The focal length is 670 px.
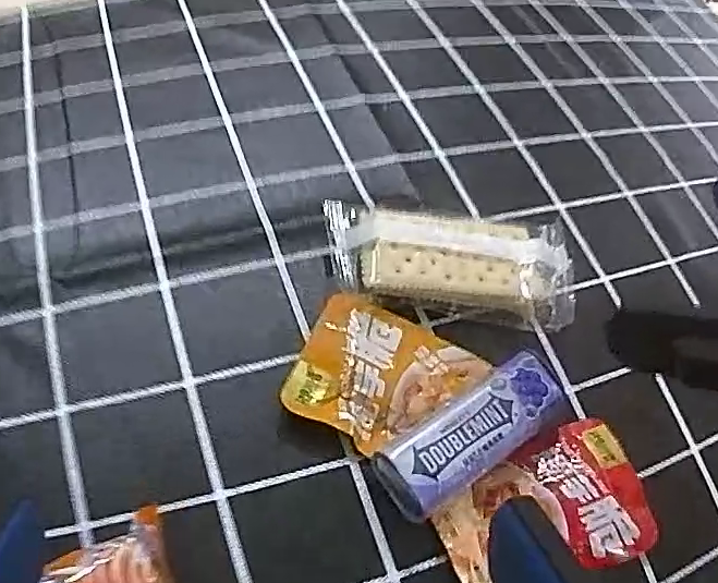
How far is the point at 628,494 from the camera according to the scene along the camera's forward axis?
246 mm

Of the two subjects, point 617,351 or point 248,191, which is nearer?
point 617,351

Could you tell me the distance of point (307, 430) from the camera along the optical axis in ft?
0.813

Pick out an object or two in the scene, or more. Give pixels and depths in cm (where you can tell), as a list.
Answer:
- red pouch (579,503): 24.0 cm
- clear cracker pack (454,265)
- yellow pouch (366,374): 25.6 cm
- purple Doublemint pack (470,448): 23.1 cm
- orange snack bar (104,581): 18.2 cm

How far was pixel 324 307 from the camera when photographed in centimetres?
27.9

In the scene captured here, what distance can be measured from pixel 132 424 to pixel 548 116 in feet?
0.958

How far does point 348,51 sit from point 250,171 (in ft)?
0.391

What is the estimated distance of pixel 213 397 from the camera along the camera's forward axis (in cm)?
24.8

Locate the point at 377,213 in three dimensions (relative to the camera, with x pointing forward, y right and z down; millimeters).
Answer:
(293, 8, -34)

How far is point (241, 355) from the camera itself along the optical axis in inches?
10.24

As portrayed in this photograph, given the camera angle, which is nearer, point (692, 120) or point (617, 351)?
point (617, 351)

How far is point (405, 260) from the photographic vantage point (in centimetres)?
28.0

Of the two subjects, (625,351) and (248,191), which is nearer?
(625,351)

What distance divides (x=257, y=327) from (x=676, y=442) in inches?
7.60

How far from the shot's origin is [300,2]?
1.340ft

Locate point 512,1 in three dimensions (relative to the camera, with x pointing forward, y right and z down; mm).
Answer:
(456, 119, -214)

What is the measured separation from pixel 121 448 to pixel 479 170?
8.81 inches

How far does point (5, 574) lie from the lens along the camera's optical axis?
0.273ft
